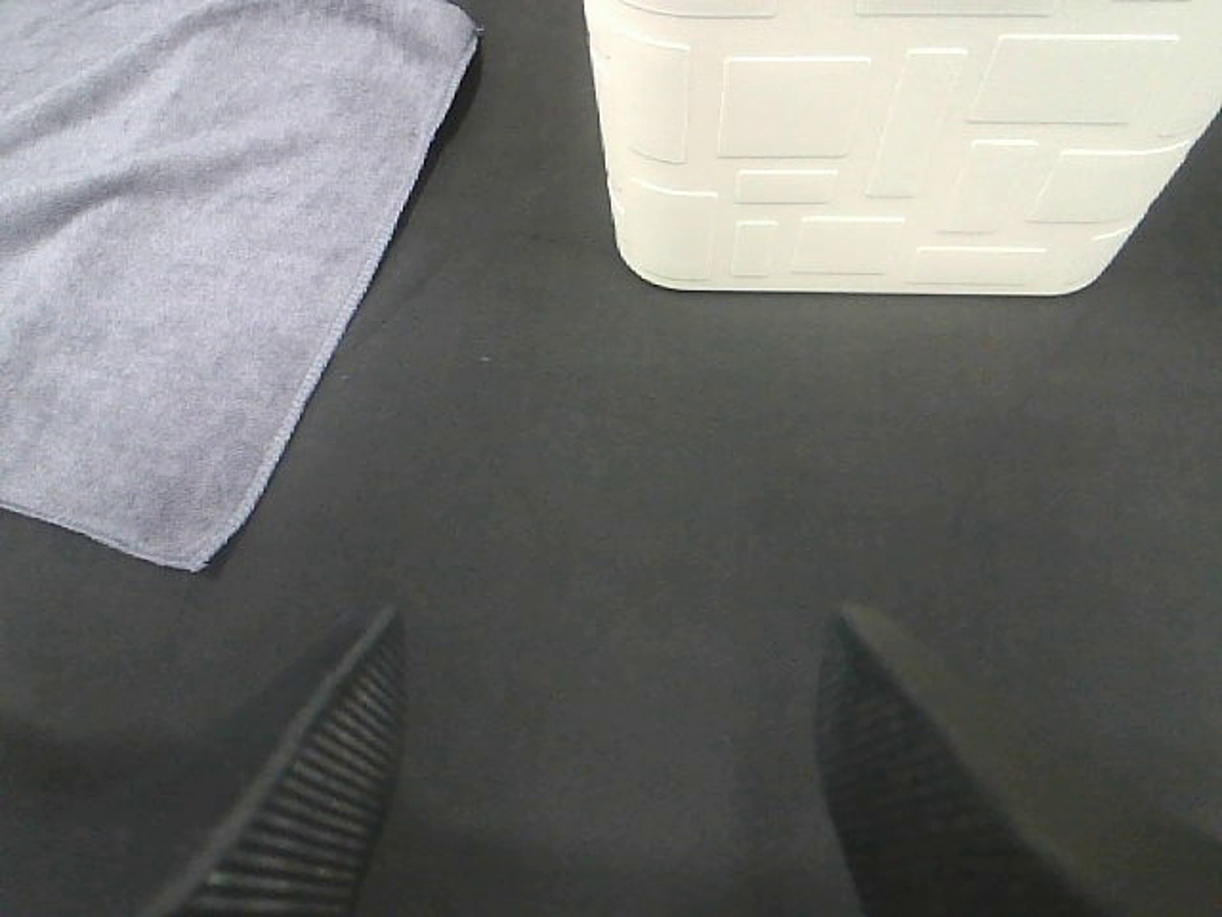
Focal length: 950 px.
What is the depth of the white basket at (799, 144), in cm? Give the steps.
Real span ≈ 21.4 cm
Edges: (606, 147), (1190, 147)
Span in pixels = 1190 − 606 = 584 px
Distance = focal length × real span / span in pixels = 950 × 21.4 / 584 = 34.8 cm
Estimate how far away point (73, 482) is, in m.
0.386
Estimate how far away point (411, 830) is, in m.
0.312
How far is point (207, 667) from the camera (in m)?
0.343
